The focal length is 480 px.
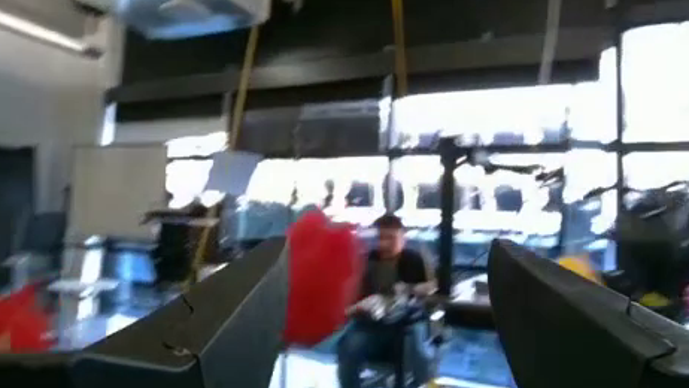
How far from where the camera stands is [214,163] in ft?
11.856

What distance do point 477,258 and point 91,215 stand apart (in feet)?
10.696

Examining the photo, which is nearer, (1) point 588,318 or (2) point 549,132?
(1) point 588,318

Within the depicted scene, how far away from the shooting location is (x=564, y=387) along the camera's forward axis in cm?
7.6

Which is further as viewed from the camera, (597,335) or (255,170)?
(255,170)

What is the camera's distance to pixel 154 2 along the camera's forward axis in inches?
134.98

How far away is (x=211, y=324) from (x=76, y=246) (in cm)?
478.2

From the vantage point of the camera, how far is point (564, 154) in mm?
3056

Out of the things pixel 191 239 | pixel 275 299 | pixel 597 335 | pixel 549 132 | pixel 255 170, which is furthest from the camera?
pixel 255 170

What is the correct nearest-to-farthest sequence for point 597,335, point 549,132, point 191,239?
point 597,335, point 191,239, point 549,132

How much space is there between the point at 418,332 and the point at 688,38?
2.372m

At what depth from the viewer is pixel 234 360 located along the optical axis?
7.0cm

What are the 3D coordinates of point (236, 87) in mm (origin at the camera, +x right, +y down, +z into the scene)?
(-916, -905, 4067)

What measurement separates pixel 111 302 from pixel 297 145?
2114 mm

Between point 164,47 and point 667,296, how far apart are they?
465.1cm

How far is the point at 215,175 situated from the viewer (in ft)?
11.823

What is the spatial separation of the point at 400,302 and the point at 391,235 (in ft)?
1.792

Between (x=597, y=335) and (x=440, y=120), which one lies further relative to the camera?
(x=440, y=120)

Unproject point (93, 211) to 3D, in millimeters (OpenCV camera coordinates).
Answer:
(-2190, 147, 4220)

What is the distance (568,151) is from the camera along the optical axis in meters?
3.040

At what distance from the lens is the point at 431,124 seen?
342.9 cm

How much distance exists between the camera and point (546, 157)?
310.0cm

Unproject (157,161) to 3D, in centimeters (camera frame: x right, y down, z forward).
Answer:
(-158.3, -27.4, 408.5)
